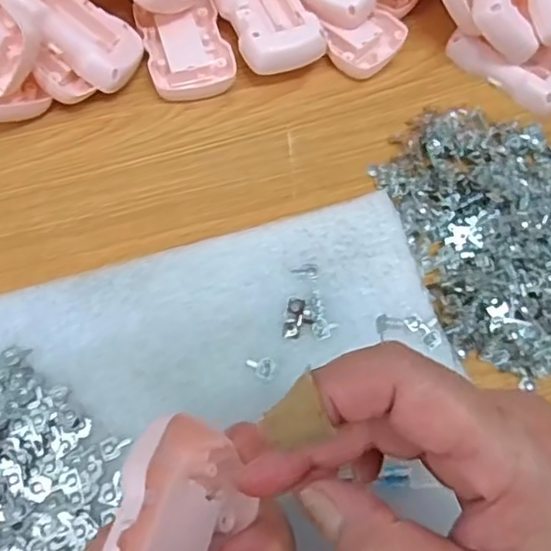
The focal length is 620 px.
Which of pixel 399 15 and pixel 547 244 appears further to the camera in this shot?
pixel 399 15

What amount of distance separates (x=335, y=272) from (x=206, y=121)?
0.13 meters

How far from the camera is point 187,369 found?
31.5 cm

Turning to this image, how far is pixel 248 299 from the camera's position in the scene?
1.089 feet

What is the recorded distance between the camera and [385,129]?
39.6 cm

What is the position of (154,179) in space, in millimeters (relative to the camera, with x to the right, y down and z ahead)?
(-73, -58, 371)

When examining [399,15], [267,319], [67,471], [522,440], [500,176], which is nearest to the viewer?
[522,440]

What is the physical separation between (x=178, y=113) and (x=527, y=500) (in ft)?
0.99

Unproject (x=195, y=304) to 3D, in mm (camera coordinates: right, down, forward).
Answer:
(-42, 15, 329)

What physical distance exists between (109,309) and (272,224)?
0.331ft

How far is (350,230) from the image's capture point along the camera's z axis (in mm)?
353

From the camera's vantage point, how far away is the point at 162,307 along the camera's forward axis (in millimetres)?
328

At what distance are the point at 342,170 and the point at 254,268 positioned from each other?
91mm

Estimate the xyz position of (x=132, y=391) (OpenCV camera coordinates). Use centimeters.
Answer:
(-7.0, 5.6, 31.0)

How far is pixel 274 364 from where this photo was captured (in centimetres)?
31.8

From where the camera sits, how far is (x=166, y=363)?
0.32m

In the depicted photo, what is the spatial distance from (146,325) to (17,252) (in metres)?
0.09

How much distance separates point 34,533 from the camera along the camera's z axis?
0.923 ft

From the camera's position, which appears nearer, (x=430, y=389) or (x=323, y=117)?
(x=430, y=389)

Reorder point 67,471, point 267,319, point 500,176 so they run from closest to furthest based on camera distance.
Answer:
1. point 67,471
2. point 267,319
3. point 500,176

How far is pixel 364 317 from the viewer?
1.087 feet

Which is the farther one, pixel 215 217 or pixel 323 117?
pixel 323 117
